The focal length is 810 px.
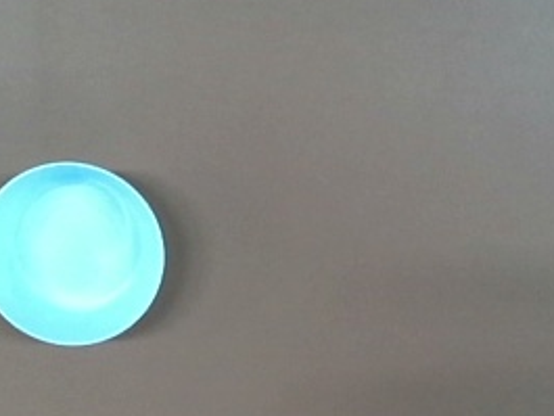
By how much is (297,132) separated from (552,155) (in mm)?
181

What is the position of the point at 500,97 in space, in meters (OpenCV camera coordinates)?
(0.153, -0.074, 0.576)

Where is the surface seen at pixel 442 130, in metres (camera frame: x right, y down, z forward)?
(0.113, -0.052, 0.575)

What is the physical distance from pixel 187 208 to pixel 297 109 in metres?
0.10

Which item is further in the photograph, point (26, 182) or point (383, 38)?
point (383, 38)

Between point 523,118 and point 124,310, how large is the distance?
306mm

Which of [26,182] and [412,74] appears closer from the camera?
[26,182]

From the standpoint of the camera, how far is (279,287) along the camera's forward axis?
57.5 centimetres

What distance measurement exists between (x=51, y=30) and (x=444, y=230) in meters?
0.30

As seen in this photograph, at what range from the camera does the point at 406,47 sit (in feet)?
1.86

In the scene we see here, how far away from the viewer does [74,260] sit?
1.816 ft

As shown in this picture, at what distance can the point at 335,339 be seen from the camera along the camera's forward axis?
58.3 cm

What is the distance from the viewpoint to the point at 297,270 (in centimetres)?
57.5

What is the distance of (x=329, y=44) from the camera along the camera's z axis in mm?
561

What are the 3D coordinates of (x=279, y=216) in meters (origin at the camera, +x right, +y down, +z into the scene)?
(0.001, 0.007, 0.570)

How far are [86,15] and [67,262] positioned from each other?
0.538ft

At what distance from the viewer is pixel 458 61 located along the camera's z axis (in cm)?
57.1

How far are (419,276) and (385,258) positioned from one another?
0.03m

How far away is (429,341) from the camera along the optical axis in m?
0.59

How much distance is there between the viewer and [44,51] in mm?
541
